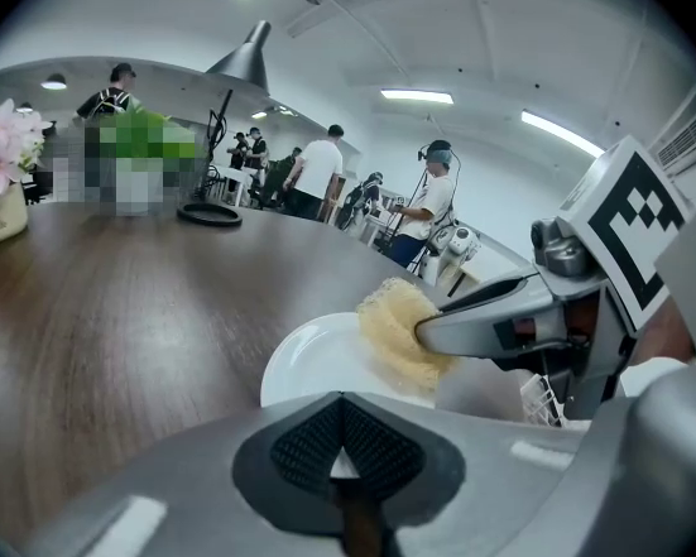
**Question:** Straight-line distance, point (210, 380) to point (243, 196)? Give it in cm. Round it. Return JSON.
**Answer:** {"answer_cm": 382}

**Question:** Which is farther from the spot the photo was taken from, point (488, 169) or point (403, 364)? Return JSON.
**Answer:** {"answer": "point (488, 169)"}

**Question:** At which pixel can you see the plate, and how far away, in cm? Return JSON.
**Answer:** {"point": [305, 364], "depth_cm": 13}

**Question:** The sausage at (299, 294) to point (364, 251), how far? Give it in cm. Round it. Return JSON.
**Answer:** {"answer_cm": null}

